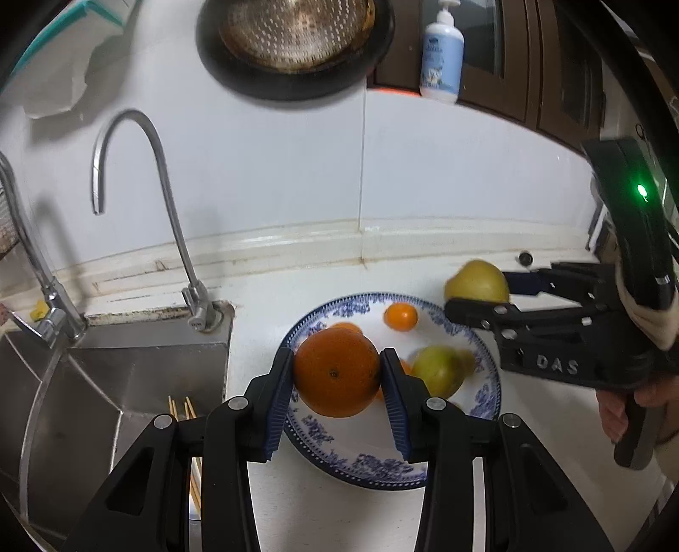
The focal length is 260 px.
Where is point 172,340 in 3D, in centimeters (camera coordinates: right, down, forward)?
(-20.9, 6.6, 28.0)

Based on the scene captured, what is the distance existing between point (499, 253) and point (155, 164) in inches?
23.16

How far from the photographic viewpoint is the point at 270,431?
7.0 cm

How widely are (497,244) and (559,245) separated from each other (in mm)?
251

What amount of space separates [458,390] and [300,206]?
0.950 feet

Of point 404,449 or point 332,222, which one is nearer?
point 404,449

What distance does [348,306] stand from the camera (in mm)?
297

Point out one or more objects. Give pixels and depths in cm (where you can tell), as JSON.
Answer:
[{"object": "yellow-green pear", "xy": [478, 281], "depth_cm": 15.3}, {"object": "green fruit", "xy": [437, 374], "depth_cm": 19.0}, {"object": "sink", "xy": [106, 382]}, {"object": "small orange fruit", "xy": [401, 316], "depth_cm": 26.7}, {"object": "large orange", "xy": [336, 374], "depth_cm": 9.9}, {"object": "hanging pan", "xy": [293, 43]}]

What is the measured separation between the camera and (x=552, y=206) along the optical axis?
41.0 cm

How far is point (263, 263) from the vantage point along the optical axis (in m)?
0.361

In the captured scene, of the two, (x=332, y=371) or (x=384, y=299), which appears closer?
(x=332, y=371)

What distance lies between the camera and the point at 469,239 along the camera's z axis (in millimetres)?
406

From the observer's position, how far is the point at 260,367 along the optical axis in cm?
24.2

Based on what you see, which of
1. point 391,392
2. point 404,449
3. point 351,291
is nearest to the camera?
point 404,449

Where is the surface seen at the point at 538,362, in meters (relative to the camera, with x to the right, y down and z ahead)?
(0.088, 0.032, 0.085)

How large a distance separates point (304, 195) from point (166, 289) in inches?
9.73

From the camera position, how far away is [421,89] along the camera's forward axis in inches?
11.29

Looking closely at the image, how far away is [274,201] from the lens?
325mm
